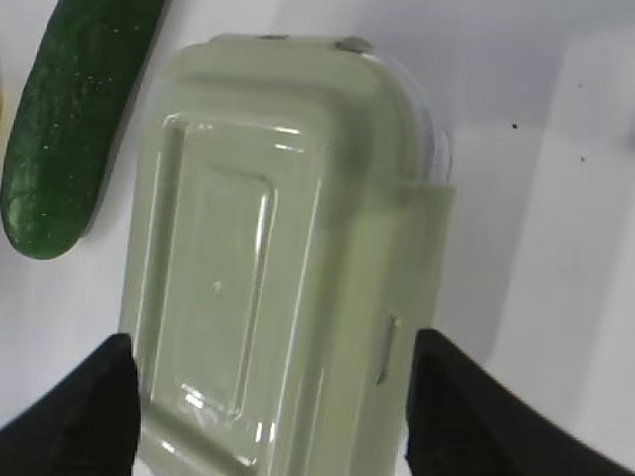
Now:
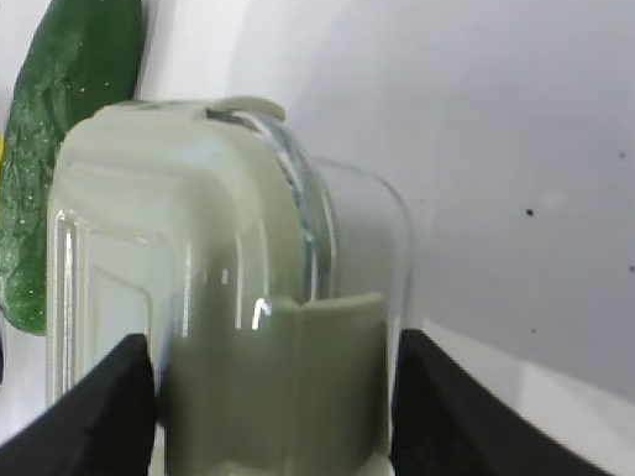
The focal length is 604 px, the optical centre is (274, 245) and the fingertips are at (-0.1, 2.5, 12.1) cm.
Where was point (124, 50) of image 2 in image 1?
out of view
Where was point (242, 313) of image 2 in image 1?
[372, 187]
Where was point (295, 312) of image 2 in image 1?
[412, 188]
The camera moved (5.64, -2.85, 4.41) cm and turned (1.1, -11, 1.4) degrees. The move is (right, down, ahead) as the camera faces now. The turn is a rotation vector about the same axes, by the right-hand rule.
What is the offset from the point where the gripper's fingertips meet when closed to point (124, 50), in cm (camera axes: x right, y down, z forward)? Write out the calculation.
Match in image 1: out of view, so can't triangulate
Estimated depth ≈ 24.1 cm
Right of the camera = (x − centre x) × depth ÷ focal length = (124 − 274) × 24.1 ÷ 604 = -6.0 cm
Down from the camera = (y − centre y) × depth ÷ focal length = (50 − 245) × 24.1 ÷ 604 = -7.8 cm
Offset = (right, down, depth) − fingertips = (-6.0, -7.8, 24.1) − (-0.1, 2.5, 12.1) = (-5.9, -10.3, 12.0) cm
If I closed now, would that point be between the fingertips? no
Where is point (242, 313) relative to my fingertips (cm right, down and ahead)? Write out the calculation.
Match in image 1: (372, 187)
Lens distortion: small
With the camera's turn undone = (372, 187) rotated by (-1.1, 11, -1.4) degrees = (495, 192)
Shift in x = 495 − 242 = 253 px
Pixels from centre = 495 − 274 = 221 px
Depth = (focal length × move right − pixels from centre × move ahead) ÷ shift = (604 × 5.64 − 221 × 4.41) ÷ 253 = (3406.56 − 974.61) ÷ 253 = 2431.95 ÷ 253 = 9.6 cm
Right of the camera = (x − centre x) × depth ÷ focal length = (242 − 274) × 9.6 ÷ 604 = -0.5 cm
Down from the camera = (y − centre y) × depth ÷ focal length = (313 − 245) × 9.6 ÷ 604 = 1.1 cm
Offset = (right, down, depth) − fingertips = (-0.5, 1.1, 9.6) − (-0.1, 2.5, 12.1) = (-0.4, -1.4, -2.5) cm
If I closed now, would that point be between the fingertips? no
